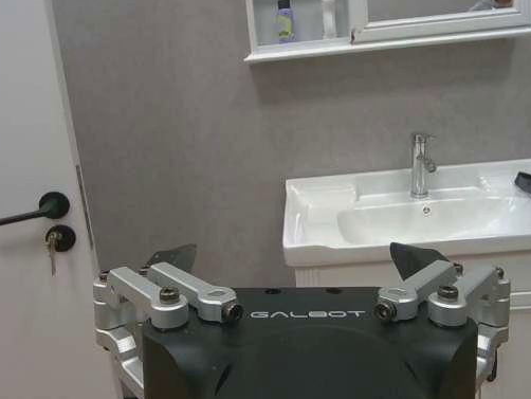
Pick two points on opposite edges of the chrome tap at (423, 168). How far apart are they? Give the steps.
Real size: about 1.9 cm
Edges: (423, 197), (424, 133)
Size in the image = sqrt((424 - 423)^2 + (197 - 133)^2) = 64 px
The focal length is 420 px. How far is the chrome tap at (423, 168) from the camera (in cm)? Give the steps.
Depth = focal length * real size / size in the image = 420 * 1.9 / 64 = 12.5 cm
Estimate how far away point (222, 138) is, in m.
0.131
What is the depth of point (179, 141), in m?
0.131
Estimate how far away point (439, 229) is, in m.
0.123
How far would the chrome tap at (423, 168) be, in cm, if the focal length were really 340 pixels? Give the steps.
Depth = focal length * real size / size in the image = 340 * 1.9 / 64 = 10.1 cm
